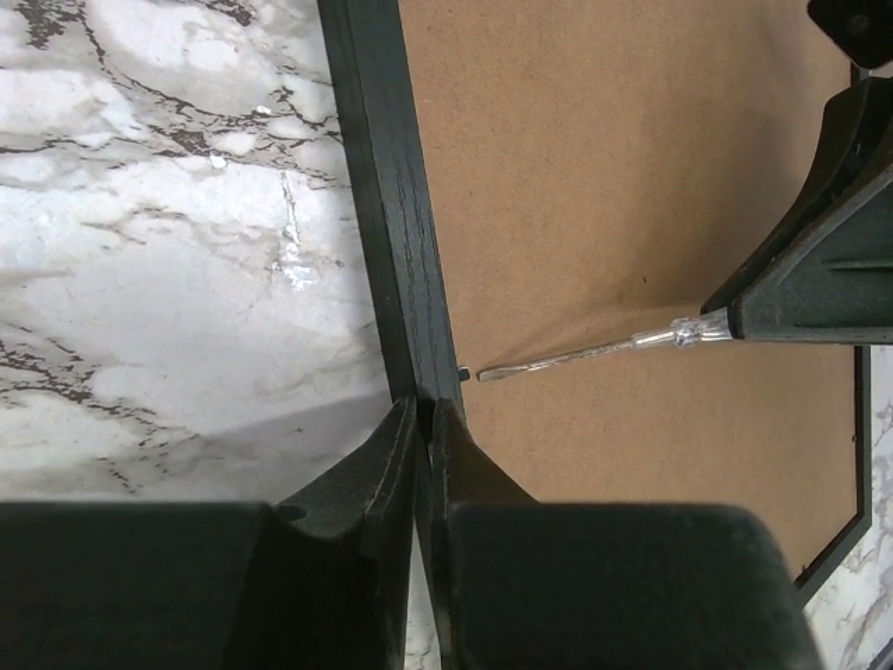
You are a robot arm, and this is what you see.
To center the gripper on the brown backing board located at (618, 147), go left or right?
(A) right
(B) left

A

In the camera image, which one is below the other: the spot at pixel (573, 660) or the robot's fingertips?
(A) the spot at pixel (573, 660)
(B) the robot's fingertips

A

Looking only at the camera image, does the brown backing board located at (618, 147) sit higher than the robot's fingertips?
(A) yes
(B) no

A

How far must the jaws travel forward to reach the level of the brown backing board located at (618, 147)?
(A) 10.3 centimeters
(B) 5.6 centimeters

A

